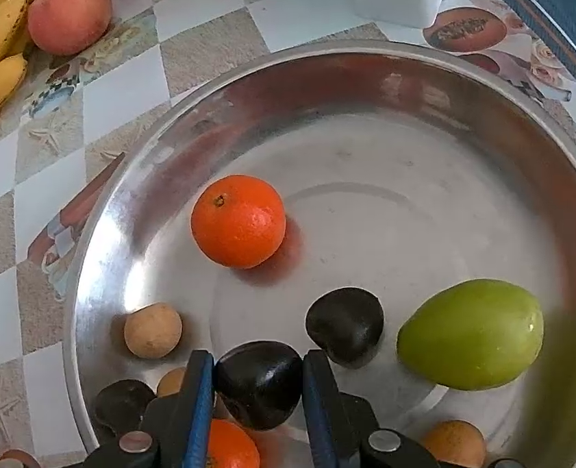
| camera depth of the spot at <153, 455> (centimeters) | 7.1 |
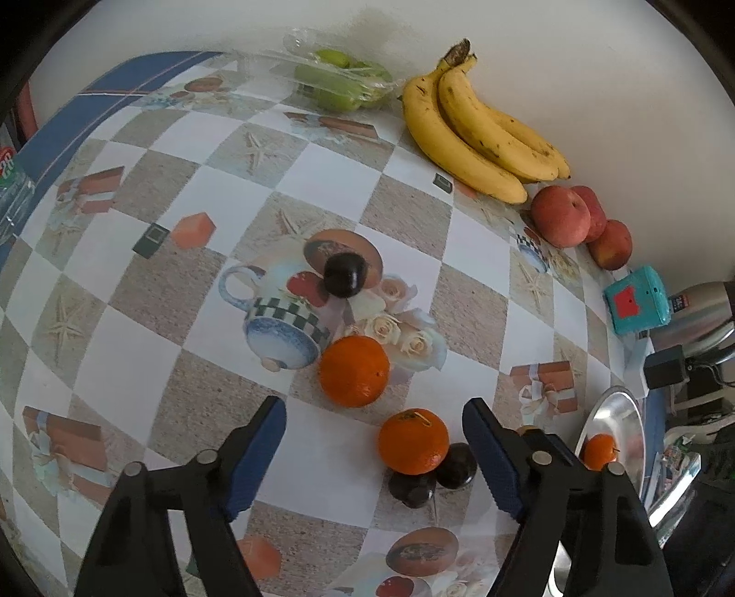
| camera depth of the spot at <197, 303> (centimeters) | 14.1 |
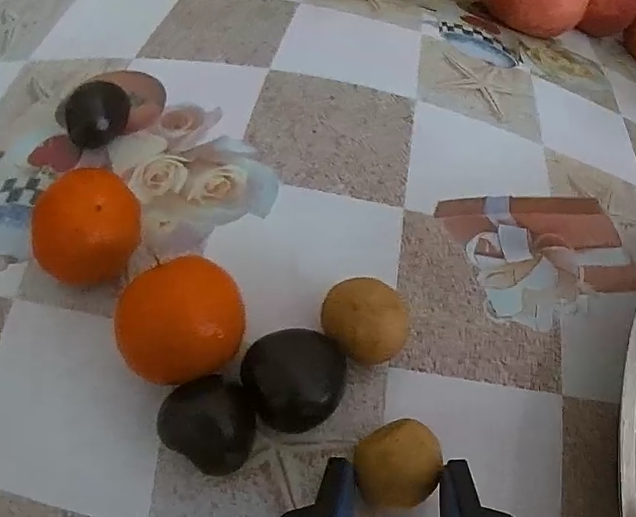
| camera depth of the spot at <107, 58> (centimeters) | 19.9 |
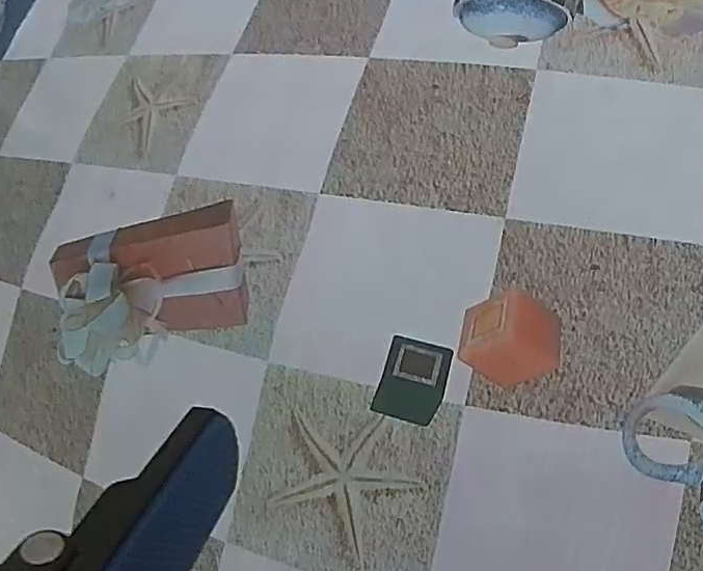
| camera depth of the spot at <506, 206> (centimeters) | 20.3 |
